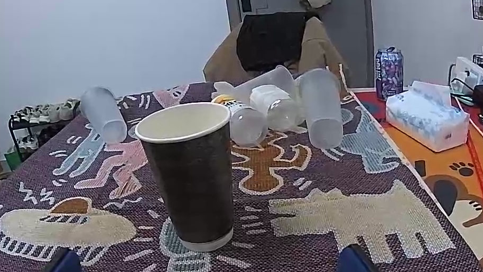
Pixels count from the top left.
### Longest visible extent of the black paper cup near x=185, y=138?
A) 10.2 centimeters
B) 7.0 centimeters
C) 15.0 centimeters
C

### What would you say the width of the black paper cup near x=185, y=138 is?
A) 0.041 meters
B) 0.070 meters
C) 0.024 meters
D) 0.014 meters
B

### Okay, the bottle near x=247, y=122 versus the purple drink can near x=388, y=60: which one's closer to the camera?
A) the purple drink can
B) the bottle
B

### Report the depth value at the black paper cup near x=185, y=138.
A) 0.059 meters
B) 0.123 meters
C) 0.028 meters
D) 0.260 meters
D

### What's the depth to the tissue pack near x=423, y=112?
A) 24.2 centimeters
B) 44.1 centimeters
B

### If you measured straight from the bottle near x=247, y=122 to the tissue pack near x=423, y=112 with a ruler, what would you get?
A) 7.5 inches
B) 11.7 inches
B

